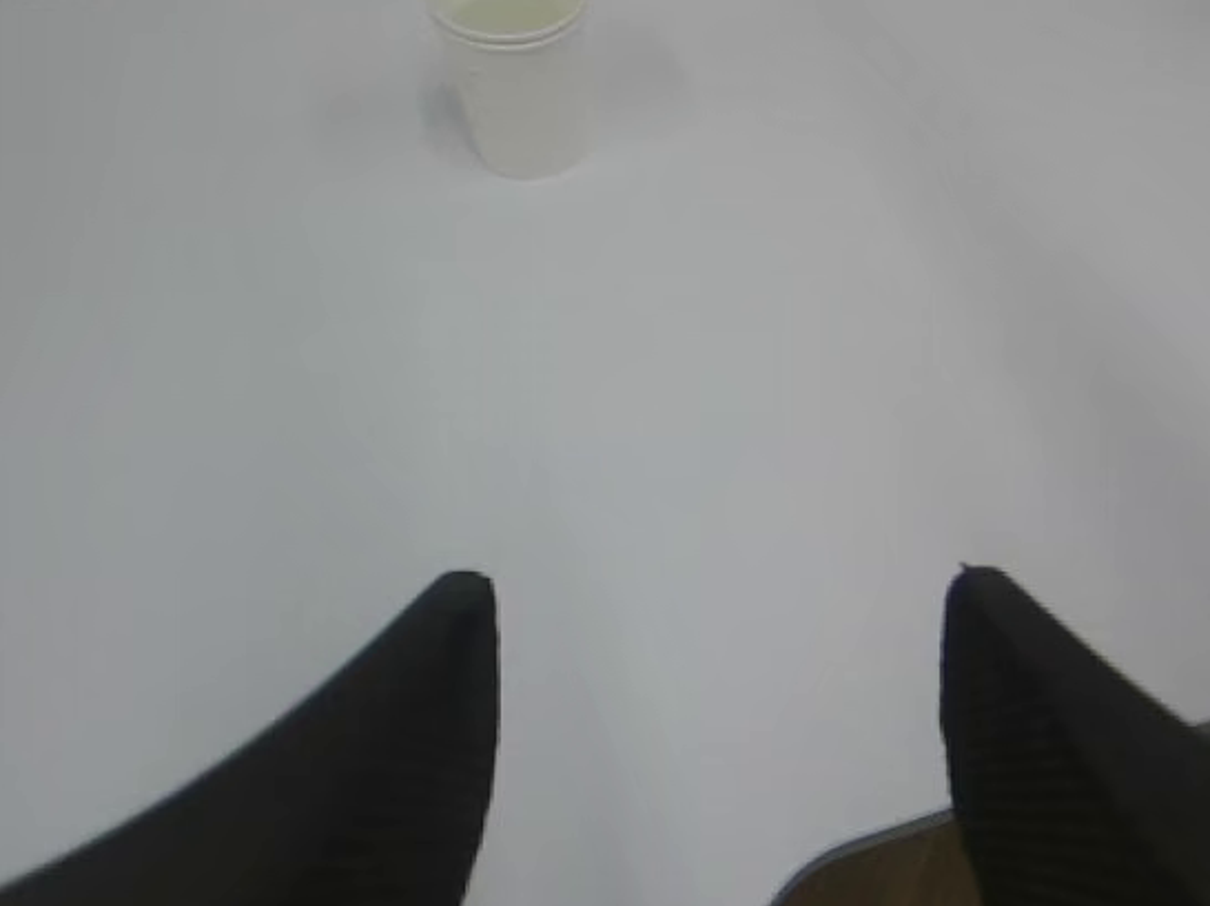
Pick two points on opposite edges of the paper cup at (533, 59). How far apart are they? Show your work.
Physical size ≈ 5.8 cm
Edge pixels: (448, 63), (583, 58)
Size in the image = sqrt((583 - 448)^2 + (63 - 58)^2) = 135 px
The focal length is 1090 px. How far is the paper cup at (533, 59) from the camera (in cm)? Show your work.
Distance = focal length * physical size / size in the image = 1090 * 5.8 / 135 = 46.8 cm
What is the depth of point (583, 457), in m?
0.428
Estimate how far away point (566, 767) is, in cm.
35.3
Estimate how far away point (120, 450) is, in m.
0.430
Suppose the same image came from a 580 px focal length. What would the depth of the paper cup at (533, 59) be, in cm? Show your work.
Distance = focal length * physical size / size in the image = 580 * 5.8 / 135 = 24.9 cm
